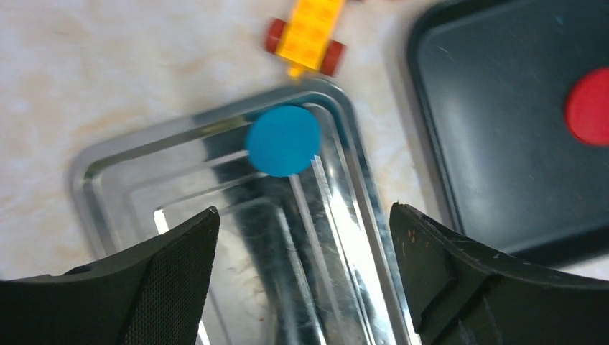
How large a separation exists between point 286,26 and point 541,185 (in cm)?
26.1

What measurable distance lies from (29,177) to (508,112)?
0.432 metres

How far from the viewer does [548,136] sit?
0.272 m

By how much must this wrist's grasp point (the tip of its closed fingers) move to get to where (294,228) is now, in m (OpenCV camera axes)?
(-0.014, 0.032, 0.132)

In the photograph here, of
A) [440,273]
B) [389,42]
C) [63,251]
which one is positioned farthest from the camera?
[63,251]

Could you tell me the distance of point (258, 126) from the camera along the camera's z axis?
0.266 m

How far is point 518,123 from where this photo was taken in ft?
0.887

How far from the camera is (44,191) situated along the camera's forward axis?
10.99 inches

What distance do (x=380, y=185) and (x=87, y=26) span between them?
0.288m

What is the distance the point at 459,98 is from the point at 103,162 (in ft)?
1.043

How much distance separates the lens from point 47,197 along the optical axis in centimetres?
28.0

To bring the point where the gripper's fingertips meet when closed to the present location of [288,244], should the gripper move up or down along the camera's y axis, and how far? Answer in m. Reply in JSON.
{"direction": "down", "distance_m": 0.046}

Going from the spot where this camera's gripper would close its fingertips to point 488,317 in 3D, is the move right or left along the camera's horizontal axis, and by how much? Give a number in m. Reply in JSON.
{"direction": "right", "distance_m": 0.041}

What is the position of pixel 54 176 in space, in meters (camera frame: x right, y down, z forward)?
(-0.230, 0.004, 0.278)

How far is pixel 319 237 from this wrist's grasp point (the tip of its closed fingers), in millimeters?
139

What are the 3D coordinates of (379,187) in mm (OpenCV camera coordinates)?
(63, 14, 278)

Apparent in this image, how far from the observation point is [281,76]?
0.266 meters

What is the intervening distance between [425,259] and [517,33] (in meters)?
0.255

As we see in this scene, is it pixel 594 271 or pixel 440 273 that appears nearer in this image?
pixel 440 273

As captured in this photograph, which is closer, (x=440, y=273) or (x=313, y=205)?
(x=440, y=273)

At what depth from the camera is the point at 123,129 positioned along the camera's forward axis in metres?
0.272

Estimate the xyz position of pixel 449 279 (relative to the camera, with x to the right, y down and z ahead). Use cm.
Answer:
(4.1, 3.1, 8.9)

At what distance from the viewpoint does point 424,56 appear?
0.264 metres

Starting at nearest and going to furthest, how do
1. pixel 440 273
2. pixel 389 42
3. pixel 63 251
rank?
pixel 440 273 < pixel 389 42 < pixel 63 251

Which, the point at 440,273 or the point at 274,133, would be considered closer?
the point at 440,273

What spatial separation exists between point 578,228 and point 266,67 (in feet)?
1.039

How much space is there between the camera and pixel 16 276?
0.922 ft
